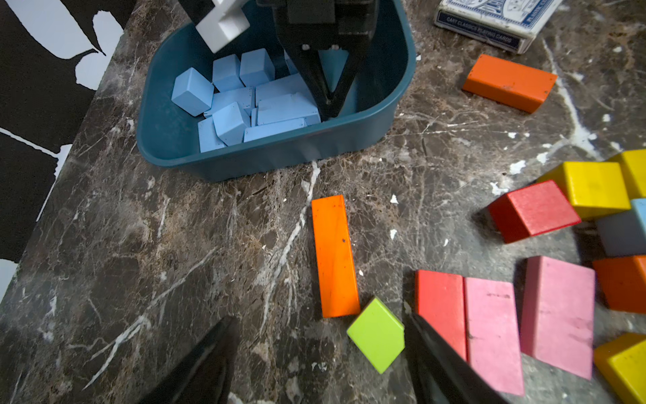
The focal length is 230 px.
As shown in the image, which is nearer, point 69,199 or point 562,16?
point 562,16

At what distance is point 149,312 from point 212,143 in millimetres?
168

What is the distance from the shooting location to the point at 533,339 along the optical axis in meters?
0.14

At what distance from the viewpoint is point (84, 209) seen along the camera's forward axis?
284 millimetres

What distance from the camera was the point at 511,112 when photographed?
0.20 meters

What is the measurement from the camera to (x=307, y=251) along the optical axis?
0.20m

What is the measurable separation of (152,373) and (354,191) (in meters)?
0.24

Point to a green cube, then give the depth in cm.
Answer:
(375,334), 14.7 cm

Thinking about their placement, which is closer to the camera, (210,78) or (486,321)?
(486,321)

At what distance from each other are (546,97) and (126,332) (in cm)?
43.5

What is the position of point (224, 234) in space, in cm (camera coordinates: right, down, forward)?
(-9.3, 3.6, 22.8)

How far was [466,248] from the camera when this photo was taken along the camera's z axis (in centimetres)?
17.6

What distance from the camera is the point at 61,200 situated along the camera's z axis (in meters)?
0.30

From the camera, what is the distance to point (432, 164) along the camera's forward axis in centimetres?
20.1

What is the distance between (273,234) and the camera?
0.709 ft

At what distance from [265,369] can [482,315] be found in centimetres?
16.4

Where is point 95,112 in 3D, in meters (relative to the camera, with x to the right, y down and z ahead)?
(-0.336, -0.118, 0.342)

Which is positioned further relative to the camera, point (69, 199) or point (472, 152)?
point (69, 199)

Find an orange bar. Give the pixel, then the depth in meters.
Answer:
(334, 255), 0.183 meters
